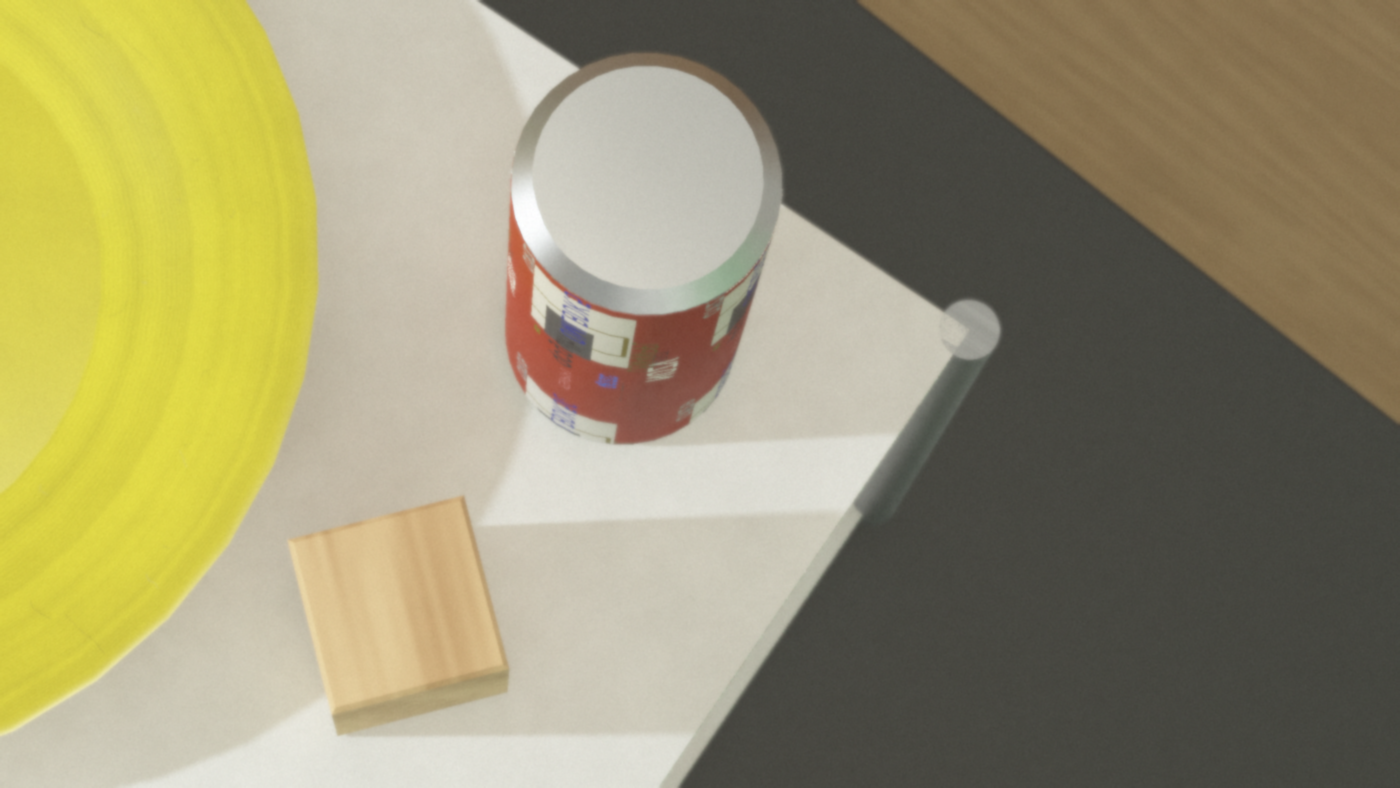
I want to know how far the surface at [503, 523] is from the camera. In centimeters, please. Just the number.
83.9

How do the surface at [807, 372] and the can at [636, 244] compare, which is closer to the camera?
can at [636, 244]

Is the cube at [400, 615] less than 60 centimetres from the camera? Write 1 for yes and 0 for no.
0

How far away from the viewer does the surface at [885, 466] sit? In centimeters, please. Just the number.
98.6

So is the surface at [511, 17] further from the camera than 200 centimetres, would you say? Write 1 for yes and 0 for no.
0

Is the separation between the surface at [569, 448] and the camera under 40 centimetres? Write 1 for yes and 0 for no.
0

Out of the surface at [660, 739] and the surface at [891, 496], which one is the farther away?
surface at [891, 496]

